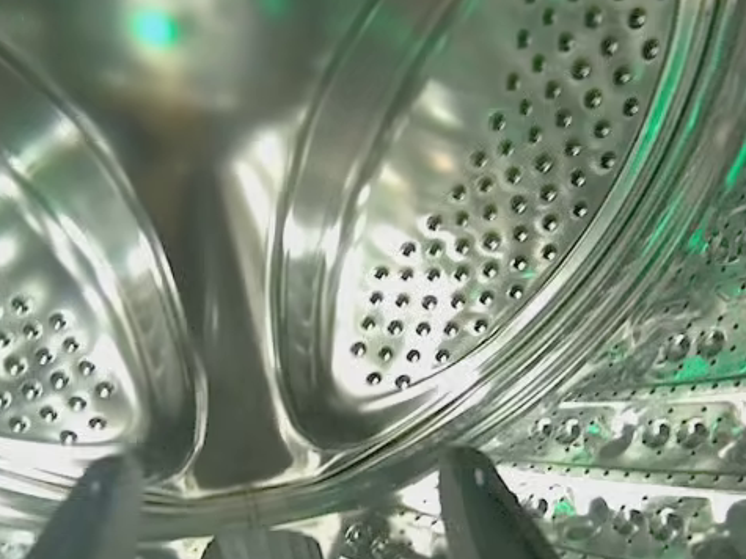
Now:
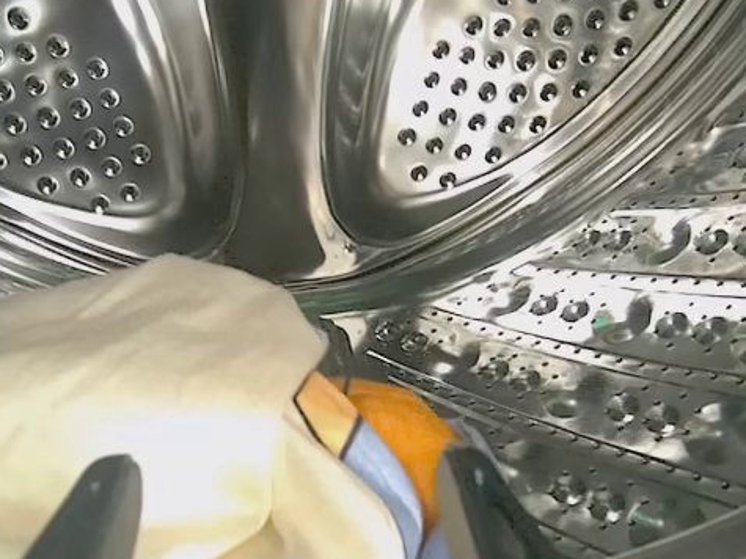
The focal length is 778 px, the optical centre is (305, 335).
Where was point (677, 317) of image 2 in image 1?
[633, 513]
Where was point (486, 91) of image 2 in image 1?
[427, 302]
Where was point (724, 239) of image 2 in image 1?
[667, 433]
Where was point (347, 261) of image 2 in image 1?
[312, 465]
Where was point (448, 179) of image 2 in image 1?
[402, 381]
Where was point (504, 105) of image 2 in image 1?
[447, 313]
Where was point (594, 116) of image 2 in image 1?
[531, 316]
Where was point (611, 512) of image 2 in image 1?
out of view
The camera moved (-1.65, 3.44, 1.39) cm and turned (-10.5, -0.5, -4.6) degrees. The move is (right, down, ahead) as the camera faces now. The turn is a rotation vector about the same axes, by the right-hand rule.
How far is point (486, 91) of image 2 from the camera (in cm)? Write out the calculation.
In image 1: (427, 302)
Lens distortion: small
With the camera's turn undone = (427, 302) rotated by (10.5, 0.5, 4.6) degrees = (445, 167)
Parallax in y = 167 - 91 = 76 px
Pixels from centre = 167 - 335 = -168 px
Depth = (focal length · move down - pixels from centre · move ahead) / parallax = (778 · 3.44 - (-168) · 1.39) / 76 = (2676.32 - (-233.52)) / 76 = 2909.84 / 76 = 38.3 cm
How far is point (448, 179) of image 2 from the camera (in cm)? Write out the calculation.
In image 1: (402, 381)
Lens distortion: small
With the camera's turn undone = (402, 381) rotated by (10.5, 0.5, 4.6) degrees = (411, 246)
Parallax in y = 246 - 179 = 67 px
Pixels from centre = 246 - 335 = -89 px
Depth = (focal length · move down - pixels from centre · move ahead) / parallax = (778 · 3.44 - (-89) · 1.39) / 67 = (2676.32 - (-123.71)) / 67 = 2800.03 / 67 = 41.8 cm
